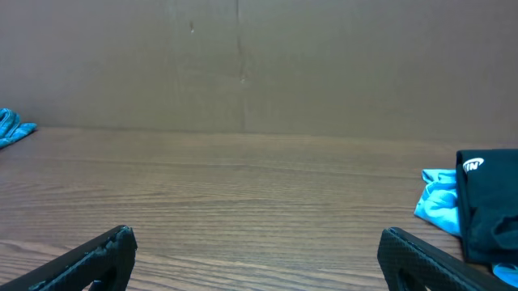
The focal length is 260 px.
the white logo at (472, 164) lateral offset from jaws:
29.0 centimetres to the right.
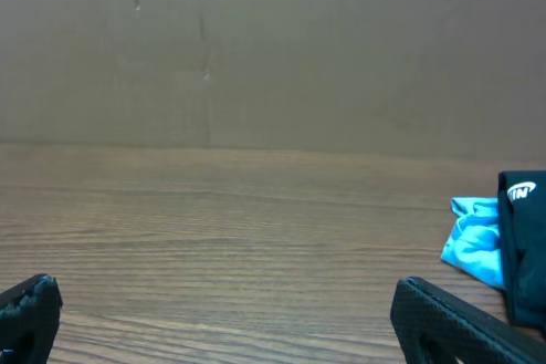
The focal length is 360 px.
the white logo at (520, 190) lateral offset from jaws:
29.0 centimetres to the right.
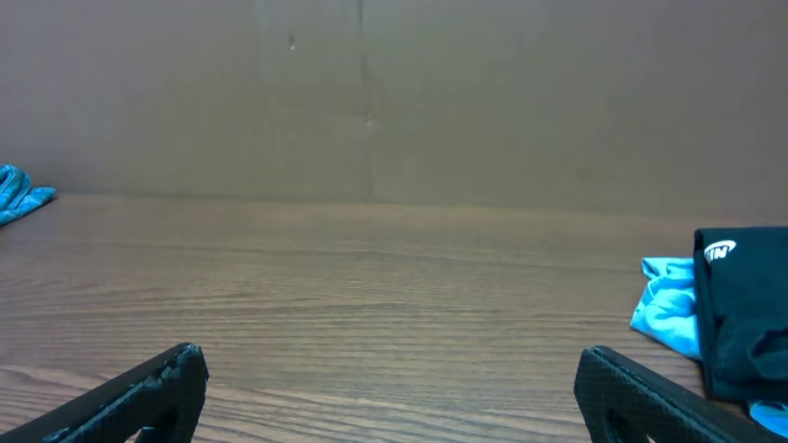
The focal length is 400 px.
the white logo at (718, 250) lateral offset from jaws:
29.0 centimetres to the right.
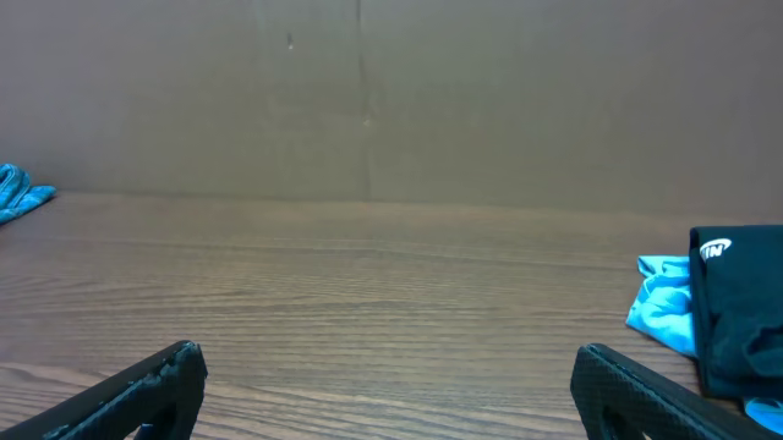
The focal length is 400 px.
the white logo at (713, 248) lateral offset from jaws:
29.0 centimetres to the right.
